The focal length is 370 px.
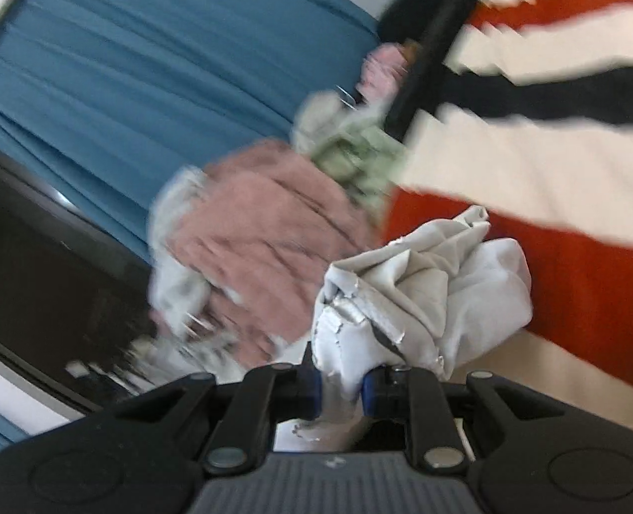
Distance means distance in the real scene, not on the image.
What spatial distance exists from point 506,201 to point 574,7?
0.305 metres

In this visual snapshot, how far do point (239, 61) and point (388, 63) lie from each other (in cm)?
65.3

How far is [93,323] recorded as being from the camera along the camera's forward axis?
5.221 ft

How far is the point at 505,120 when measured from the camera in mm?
346

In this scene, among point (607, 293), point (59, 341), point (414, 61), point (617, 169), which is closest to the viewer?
point (607, 293)

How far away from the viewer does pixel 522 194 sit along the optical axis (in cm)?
29.0

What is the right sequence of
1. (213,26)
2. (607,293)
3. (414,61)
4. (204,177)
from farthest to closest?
(213,26)
(204,177)
(414,61)
(607,293)

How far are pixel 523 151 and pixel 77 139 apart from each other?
1.605 metres

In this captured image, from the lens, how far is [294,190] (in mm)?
1012

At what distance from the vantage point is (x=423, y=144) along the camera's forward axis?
1.453 feet

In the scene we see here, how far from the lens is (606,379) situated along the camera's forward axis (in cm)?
16.2

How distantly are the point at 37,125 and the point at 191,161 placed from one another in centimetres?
77.7

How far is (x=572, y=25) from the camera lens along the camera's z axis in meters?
0.296

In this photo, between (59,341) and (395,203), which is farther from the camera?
(59,341)

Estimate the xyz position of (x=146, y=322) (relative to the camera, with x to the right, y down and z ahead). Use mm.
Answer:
(-841, 321, 1665)

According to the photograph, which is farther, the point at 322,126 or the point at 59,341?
the point at 59,341

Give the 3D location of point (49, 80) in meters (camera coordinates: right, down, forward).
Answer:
(-1.216, -0.792, 1.192)

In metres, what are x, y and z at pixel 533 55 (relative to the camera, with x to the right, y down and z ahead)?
(0.266, -0.254, 0.349)

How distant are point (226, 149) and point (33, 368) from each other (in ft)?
5.093

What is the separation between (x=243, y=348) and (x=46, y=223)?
4.123ft

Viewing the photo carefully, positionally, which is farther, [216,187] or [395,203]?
[216,187]

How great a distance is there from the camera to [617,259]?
187mm

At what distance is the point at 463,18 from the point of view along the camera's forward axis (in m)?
0.826
